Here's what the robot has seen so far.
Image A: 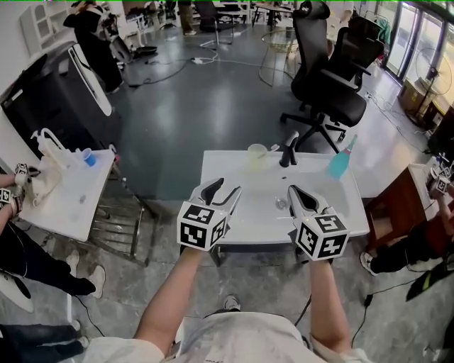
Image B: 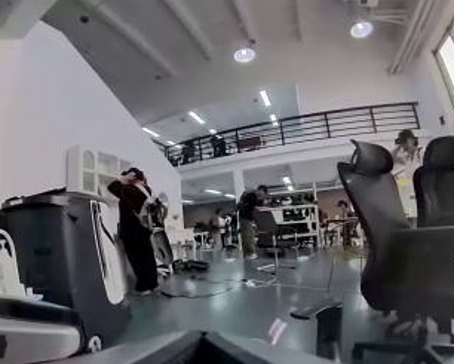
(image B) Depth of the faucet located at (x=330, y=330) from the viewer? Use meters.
0.29
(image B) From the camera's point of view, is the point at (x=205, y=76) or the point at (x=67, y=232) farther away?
point at (x=205, y=76)
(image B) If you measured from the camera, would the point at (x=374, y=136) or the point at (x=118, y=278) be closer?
point at (x=118, y=278)
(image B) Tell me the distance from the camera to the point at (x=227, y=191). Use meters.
7.84
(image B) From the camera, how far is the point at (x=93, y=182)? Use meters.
2.53
